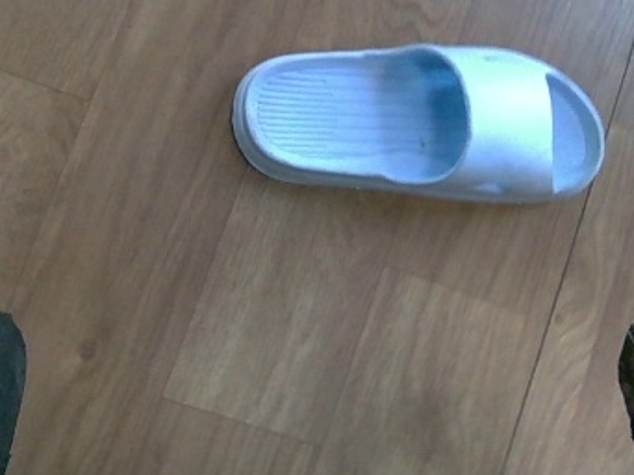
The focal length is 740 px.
the white slide shoe at pixel x=427, y=119 maximum length = 24.2 cm
the white slide shoe at pixel x=427, y=119 real width = 9.2 cm
